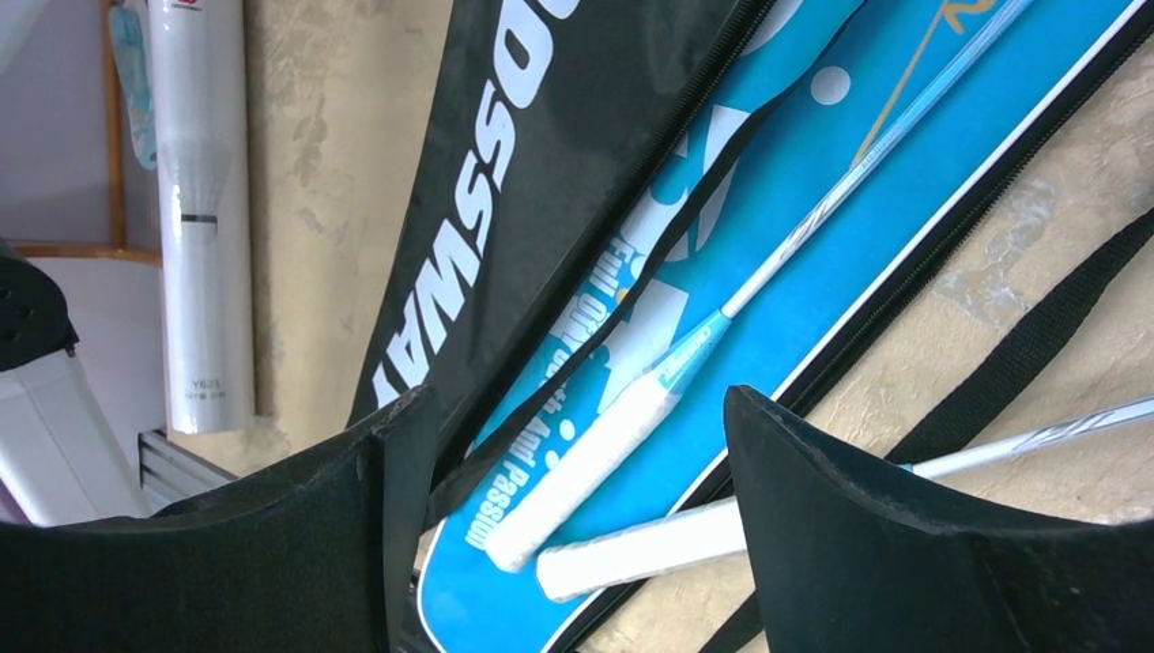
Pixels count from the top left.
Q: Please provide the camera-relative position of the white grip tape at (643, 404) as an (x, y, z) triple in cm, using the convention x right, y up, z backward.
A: (2.7, -3.4, -29.4)
